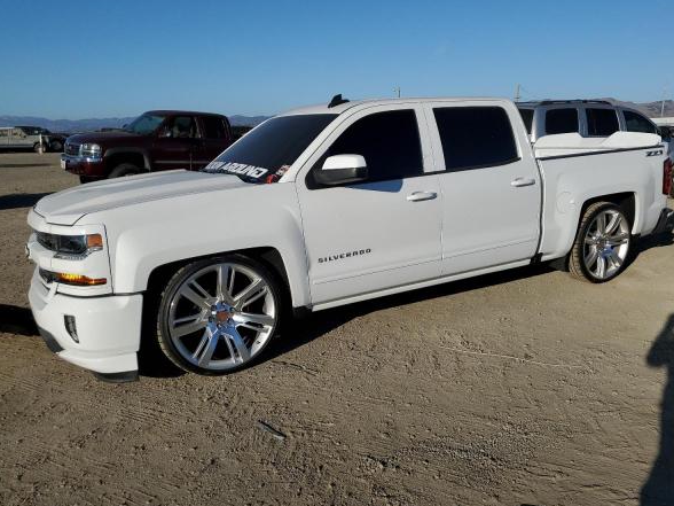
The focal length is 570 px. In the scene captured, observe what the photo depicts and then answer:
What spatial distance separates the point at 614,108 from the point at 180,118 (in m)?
8.39

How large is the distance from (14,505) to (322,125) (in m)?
2.96

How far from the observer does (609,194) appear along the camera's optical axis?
542 cm

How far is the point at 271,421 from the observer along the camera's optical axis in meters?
3.25

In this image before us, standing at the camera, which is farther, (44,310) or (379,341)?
(379,341)

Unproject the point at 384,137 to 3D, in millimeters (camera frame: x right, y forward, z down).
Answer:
(356, 4285, -866)

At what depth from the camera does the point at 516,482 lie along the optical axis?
265 cm

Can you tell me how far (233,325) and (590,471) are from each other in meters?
2.23

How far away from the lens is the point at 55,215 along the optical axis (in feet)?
11.5

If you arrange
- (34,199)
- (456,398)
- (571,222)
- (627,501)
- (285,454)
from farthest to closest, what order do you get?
(34,199)
(571,222)
(456,398)
(285,454)
(627,501)

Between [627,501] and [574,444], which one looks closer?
[627,501]

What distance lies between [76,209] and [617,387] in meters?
3.48

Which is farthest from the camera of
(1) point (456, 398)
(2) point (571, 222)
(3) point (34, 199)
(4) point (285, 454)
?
(3) point (34, 199)

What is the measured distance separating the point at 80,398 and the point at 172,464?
39.2 inches

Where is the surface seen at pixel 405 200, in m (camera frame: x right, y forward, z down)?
(0.50, 4.20, -0.39)

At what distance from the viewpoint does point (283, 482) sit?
8.87ft

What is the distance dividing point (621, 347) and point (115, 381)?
3.45 m

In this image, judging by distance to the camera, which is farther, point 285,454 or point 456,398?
point 456,398

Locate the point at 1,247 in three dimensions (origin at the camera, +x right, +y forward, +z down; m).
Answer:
(-4.37, 7.55, -0.08)

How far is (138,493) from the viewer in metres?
2.65

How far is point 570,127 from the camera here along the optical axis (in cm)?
930

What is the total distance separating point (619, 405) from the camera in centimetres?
329

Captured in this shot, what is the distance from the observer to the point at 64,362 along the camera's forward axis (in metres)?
4.00
